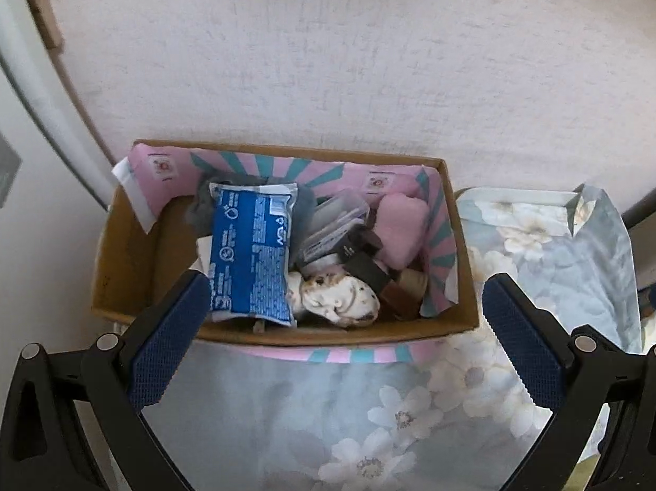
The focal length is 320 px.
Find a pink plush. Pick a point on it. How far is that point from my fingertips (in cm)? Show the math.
Where the fingertips would meet: at (345, 289), depth ≈ 13.1 cm
Pink plush: at (401, 217), depth ≈ 33.0 cm
Forward = object depth - fingertip depth = 33.0 - 13.1 = 19.9 cm
Right of the fingertips ≈ 5.6 cm
Down from the fingertips ≈ -2.2 cm
Straight-line distance = sqrt(forward^2 + right^2 + down^2) = sqrt(19.9^2 + 5.6^2 + (-2.2)^2) = 20.8 cm
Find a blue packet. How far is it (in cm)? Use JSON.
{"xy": [252, 222], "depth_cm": 25.0}
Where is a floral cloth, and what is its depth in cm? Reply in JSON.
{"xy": [387, 445], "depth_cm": 26.8}
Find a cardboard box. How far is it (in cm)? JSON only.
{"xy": [137, 264], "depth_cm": 27.2}
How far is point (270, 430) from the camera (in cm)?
26.5
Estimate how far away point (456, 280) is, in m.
0.270
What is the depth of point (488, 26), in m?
0.177
